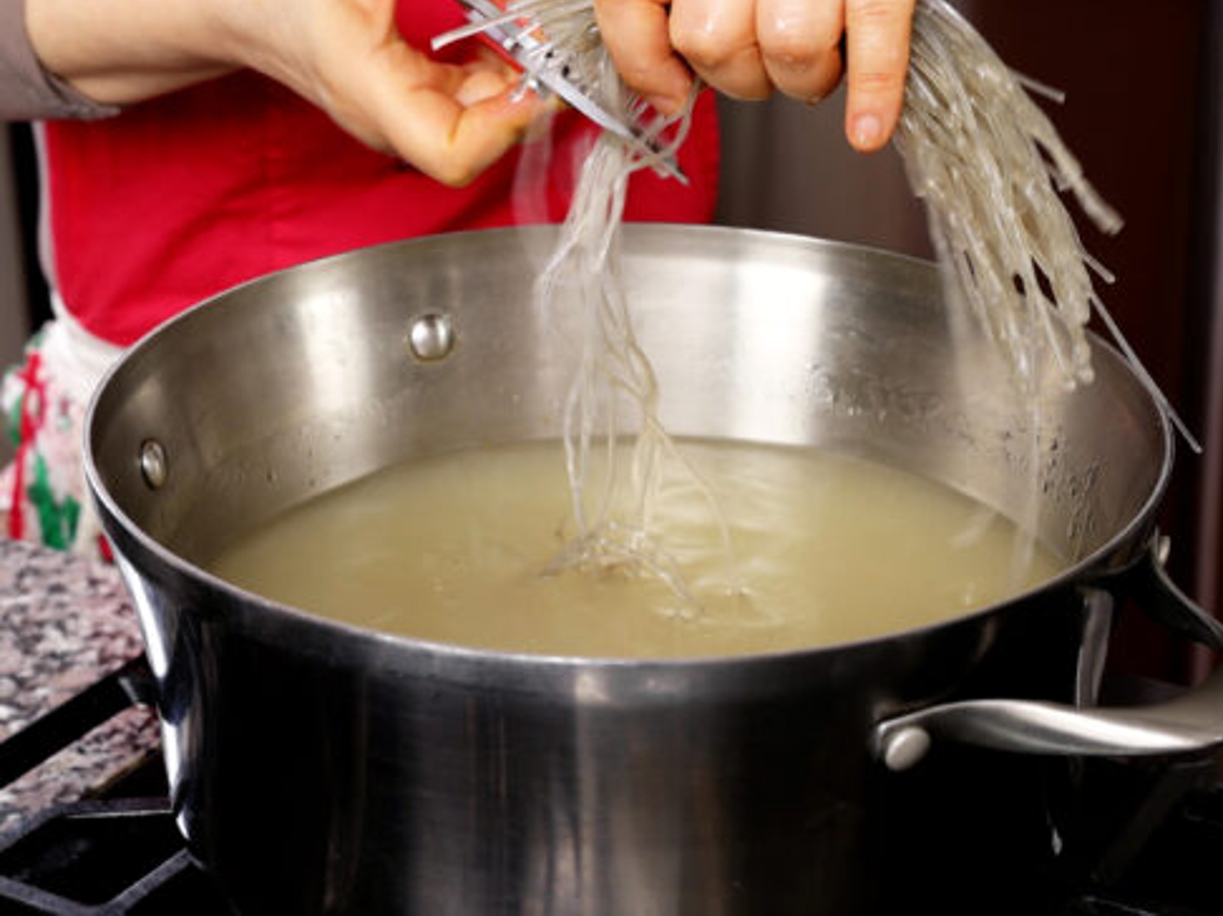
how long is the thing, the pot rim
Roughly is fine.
25 cm
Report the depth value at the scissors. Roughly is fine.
84 cm
